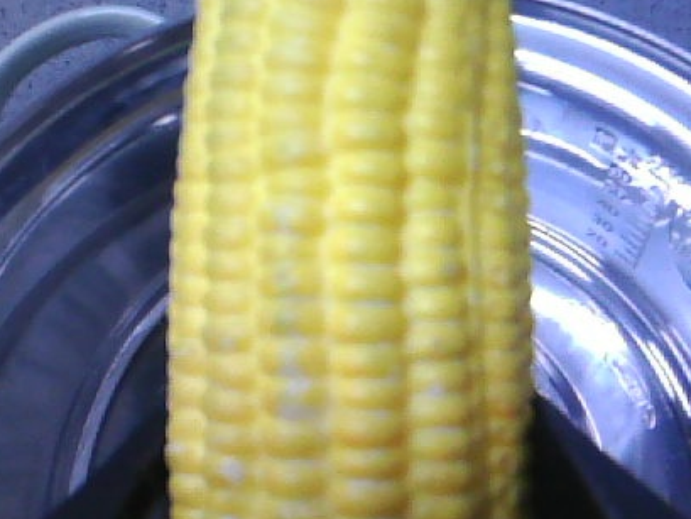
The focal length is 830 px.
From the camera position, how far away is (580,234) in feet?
0.802

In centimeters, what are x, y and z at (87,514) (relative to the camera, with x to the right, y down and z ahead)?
(-2.5, 2.4, 8.0)

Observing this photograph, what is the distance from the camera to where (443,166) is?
0.289 ft

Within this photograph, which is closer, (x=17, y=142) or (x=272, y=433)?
(x=272, y=433)

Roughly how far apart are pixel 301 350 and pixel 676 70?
16.4 centimetres

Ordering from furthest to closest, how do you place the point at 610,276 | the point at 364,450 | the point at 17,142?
the point at 610,276, the point at 17,142, the point at 364,450

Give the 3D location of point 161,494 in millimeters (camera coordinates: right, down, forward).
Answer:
(-20, 25, 90)

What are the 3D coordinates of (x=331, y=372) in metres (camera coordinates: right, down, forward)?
(-0.001, 0.011, 0.083)

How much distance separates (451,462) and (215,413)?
0.97 inches

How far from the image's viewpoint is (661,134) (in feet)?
0.695

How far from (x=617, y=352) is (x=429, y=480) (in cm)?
17.7

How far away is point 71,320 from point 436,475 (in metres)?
0.166

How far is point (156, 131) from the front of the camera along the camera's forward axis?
229 mm

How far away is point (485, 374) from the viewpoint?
0.295 feet

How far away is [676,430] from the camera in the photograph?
0.749 ft

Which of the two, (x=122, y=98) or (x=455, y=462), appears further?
(x=122, y=98)

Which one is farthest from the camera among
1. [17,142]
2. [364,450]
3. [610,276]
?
[610,276]

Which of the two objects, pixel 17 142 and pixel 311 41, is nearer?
pixel 311 41

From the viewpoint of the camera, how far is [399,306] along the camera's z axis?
0.277 ft

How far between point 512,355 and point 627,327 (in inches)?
6.41

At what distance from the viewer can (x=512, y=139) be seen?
98 mm

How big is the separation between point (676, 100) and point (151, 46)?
138 mm

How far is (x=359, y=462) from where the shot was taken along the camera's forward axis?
0.082 meters
